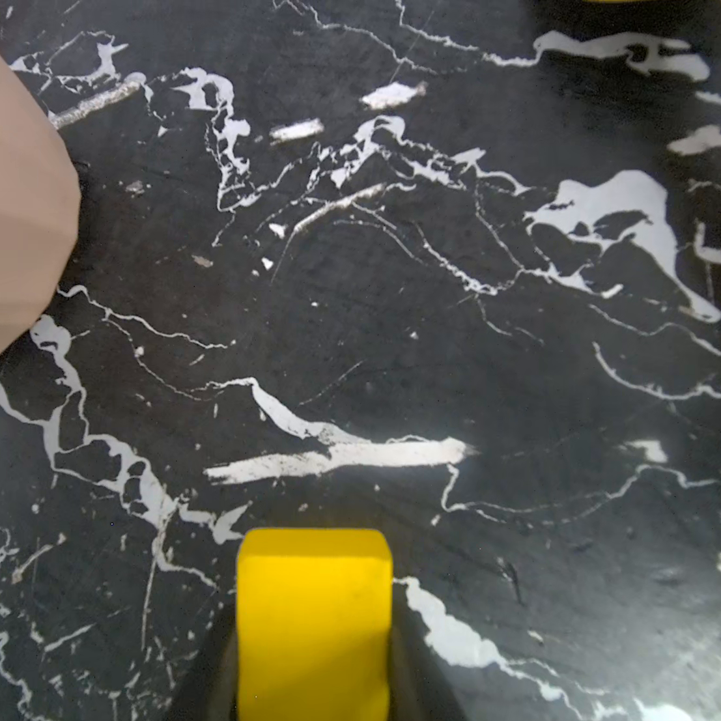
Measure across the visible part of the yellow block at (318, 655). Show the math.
True size ≈ 2.7 cm
Edges: (238, 655), (387, 655)
Apparent size = 387 - 238 = 149 px
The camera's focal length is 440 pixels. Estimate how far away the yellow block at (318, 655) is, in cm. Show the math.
Depth = focal length · true size / apparent size = 440 · 2.7 / 149 = 8.0 cm
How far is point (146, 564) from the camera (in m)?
0.137
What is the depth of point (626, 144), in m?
0.135
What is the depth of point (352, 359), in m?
0.138
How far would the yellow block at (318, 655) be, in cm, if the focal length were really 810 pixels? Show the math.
Depth = focal length · true size / apparent size = 810 · 2.7 / 149 = 14.7 cm
